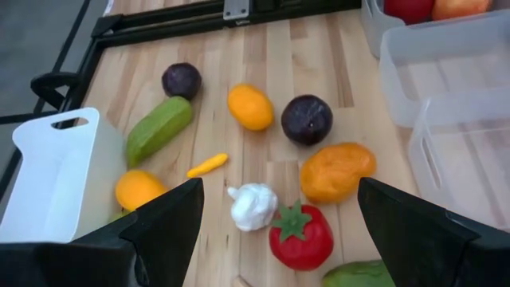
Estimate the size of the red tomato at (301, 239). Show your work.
Real span ~ 6.5 cm
Edges: (290, 267), (314, 207)
Span in the image = sqrt((314 - 290)**2 + (267 - 207)**2) = 65 px
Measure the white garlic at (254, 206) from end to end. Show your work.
Real span ~ 5.8 cm
Edges: (230, 210), (278, 203)
Span in the image = sqrt((278 - 230)**2 + (210 - 203)**2) = 49 px
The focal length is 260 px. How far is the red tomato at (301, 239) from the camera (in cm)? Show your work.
Distance from the camera = focal length * real span / span in the image = 260 * 6.5 / 65 = 26.0 cm
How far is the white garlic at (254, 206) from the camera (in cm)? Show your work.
Distance from the camera = focal length * real span / span in the image = 260 * 5.8 / 49 = 30.8 cm
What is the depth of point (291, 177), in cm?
35.0
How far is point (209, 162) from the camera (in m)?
0.37
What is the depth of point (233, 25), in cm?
51.0
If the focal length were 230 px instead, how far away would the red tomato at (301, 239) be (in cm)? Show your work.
Distance from the camera = focal length * real span / span in the image = 230 * 6.5 / 65 = 23.0 cm
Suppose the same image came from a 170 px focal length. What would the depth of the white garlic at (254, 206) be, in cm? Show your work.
Distance from the camera = focal length * real span / span in the image = 170 * 5.8 / 49 = 20.1 cm
